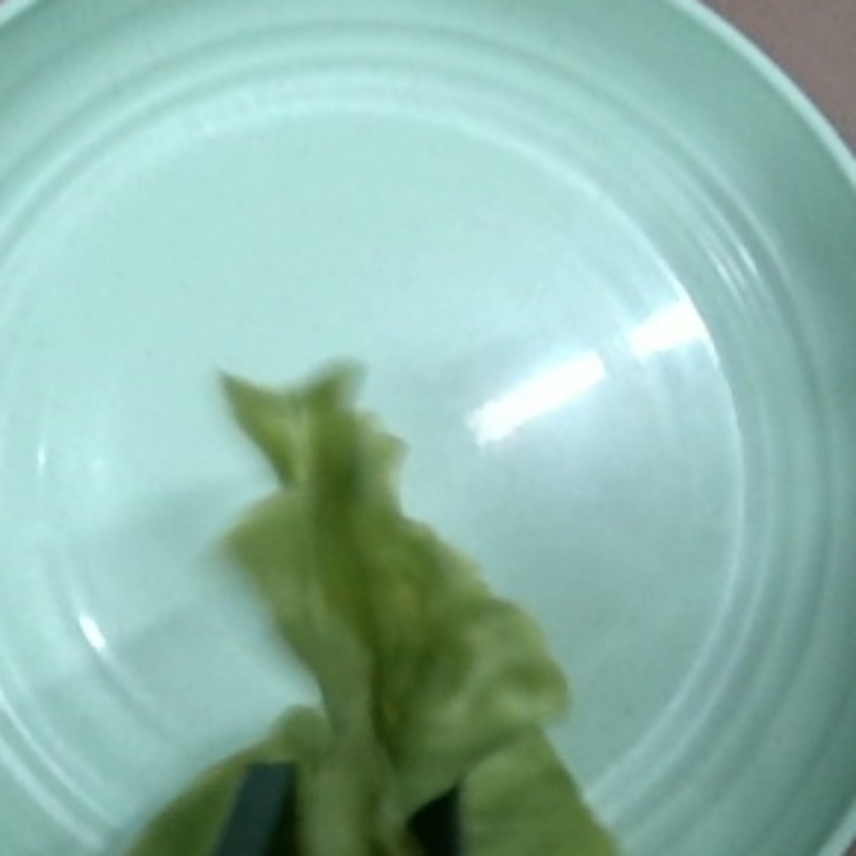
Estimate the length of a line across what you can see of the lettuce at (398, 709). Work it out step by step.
Physical size: about 7.1 cm
Endpoints: (154, 818), (545, 645)
Size in the image = sqrt((545 - 154)^2 + (818 - 645)^2) = 428 px
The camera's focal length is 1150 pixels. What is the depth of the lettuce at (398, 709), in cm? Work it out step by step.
Distance from the camera = focal length * physical size / size in the image = 1150 * 7.1 / 428 = 19.1 cm
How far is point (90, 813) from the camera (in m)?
0.19
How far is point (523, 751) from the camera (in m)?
0.18
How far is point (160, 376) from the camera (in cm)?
20.6
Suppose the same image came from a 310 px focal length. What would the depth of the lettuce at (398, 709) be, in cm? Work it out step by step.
Distance from the camera = focal length * physical size / size in the image = 310 * 7.1 / 428 = 5.1 cm
